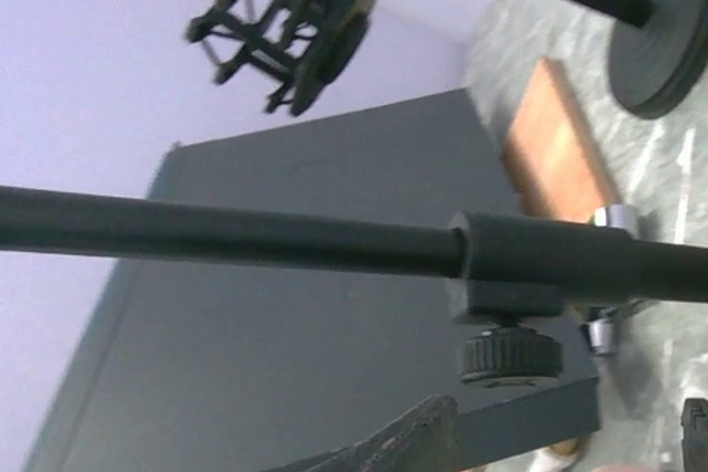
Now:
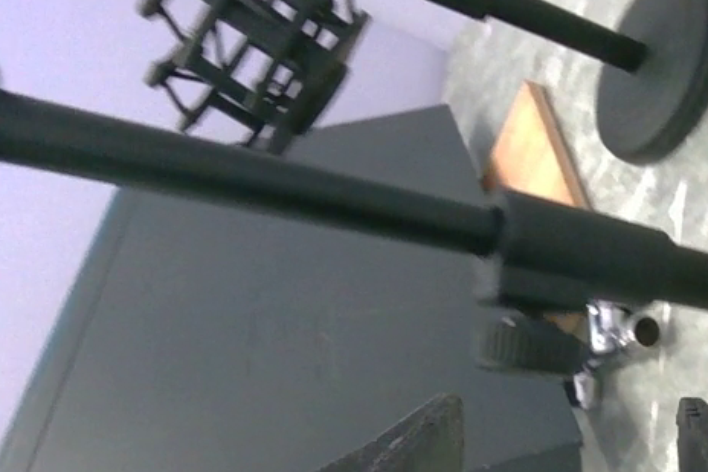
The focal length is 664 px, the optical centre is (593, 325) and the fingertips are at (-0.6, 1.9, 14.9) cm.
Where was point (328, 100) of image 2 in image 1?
[353, 51]
